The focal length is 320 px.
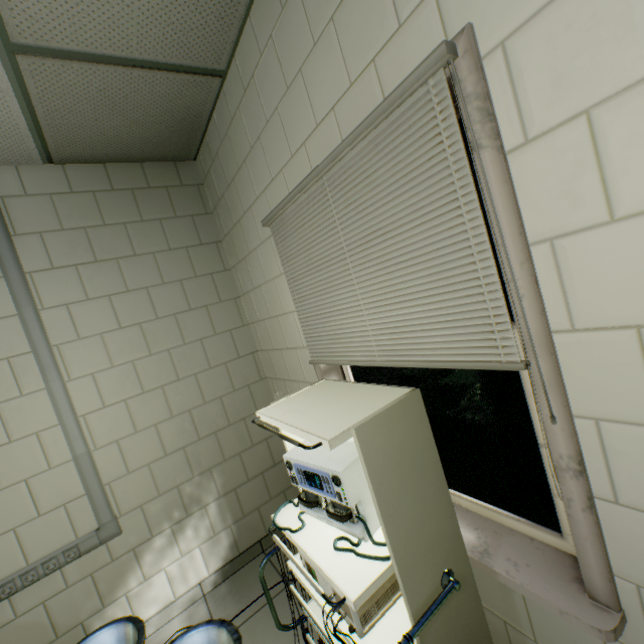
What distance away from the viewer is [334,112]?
4.29 feet

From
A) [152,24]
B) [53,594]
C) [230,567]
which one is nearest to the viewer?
[152,24]

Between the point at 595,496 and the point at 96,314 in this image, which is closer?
the point at 595,496

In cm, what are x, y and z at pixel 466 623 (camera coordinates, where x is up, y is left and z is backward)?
(-97, -47, -104)

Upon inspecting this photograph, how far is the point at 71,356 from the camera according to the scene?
85.5 inches

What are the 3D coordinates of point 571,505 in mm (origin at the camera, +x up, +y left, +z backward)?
(-553, -750, -969)

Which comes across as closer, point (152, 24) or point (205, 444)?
point (152, 24)

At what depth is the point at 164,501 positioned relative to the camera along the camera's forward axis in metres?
2.37

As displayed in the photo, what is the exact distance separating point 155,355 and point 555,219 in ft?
8.24

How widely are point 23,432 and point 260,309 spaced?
5.48 feet

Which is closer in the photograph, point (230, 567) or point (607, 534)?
point (607, 534)

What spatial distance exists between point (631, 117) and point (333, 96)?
987 mm

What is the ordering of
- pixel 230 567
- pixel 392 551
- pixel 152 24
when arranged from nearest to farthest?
1. pixel 392 551
2. pixel 152 24
3. pixel 230 567

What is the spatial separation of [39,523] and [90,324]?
127 centimetres

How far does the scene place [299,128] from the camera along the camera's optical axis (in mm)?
1517

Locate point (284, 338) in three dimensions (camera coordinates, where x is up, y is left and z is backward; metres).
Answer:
(-0.12, 0.27, -2.34)

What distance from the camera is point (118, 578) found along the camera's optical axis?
7.18 ft

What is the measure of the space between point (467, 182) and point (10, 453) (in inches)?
111

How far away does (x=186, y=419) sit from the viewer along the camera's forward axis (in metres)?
2.50

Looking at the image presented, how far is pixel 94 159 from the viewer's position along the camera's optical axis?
7.48 feet

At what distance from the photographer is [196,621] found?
2.23 metres

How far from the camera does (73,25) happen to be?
53.7 inches

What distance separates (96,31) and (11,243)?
1389 mm
